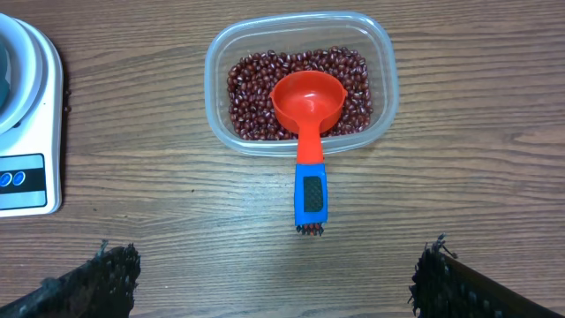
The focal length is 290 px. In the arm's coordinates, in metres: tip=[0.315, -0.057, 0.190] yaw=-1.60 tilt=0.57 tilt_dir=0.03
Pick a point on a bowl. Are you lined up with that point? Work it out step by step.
Bowl: at (291, 34)
Spot straight below the gripper: (287, 220)
Offset right in the image ≈ 0.003 m
Offset up in the image ≈ 0.166 m
Image right, in the arm's axes = (cos(yaw), sin(yaw)) = (cos(-1.60), sin(-1.60)) = (-0.029, -1.000)
Image up, in the arm's axes = (-sin(yaw), cos(yaw)) = (1.000, -0.029)
Move = offset right * image right + offset up * image up = 0.003 * (-0.029, -1.000) + 0.166 * (1.000, -0.029) = (0.166, -0.008) m
Target = tip + move = (0.315, -0.057) + (0.166, -0.008) = (0.481, -0.065) m
Length of the move = sqrt(0.166^2 + (-0.008)^2) = 0.166 m
Lined up (within 0.02 m)? 0.166 >= 0.02, so no
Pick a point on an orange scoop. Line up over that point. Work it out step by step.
Orange scoop: at (309, 94)
Spot straight below the gripper: (287, 220)
Offset right in the image ≈ 0.021 m
Offset up in the image ≈ 0.123 m
Image right, in the arm's axes = (cos(yaw), sin(yaw)) = (cos(-1.60), sin(-1.60)) = (-0.029, -1.000)
Image up, in the arm's axes = (-sin(yaw), cos(yaw)) = (1.000, -0.029)
Move = offset right * image right + offset up * image up = 0.021 * (-0.029, -1.000) + 0.123 * (1.000, -0.029) = (0.122, -0.025) m
Target = tip + move = (0.315, -0.057) + (0.122, -0.025) = (0.437, -0.082) m
Length of the move = sqrt(0.122^2 + (-0.025)^2) = 0.125 m
Lined up already (within 0.02 m)? 0.125 >= 0.02, so no
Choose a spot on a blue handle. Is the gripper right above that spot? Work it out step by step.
Blue handle: at (311, 184)
Spot straight below the gripper: (287, 220)
Offset right in the image ≈ 0.018 m
Offset up in the image ≈ 0.032 m
Image right, in the arm's axes = (cos(yaw), sin(yaw)) = (cos(-1.60), sin(-1.60)) = (-0.029, -1.000)
Image up, in the arm's axes = (-sin(yaw), cos(yaw)) = (1.000, -0.029)
Move = offset right * image right + offset up * image up = 0.018 * (-0.029, -1.000) + 0.032 * (1.000, -0.029) = (0.031, -0.019) m
Target = tip + move = (0.315, -0.057) + (0.031, -0.019) = (0.346, -0.076) m
Length of the move = sqrt(0.031^2 + (-0.019)^2) = 0.036 m
Lined up (within 0.02 m)? 0.036 >= 0.02, so no
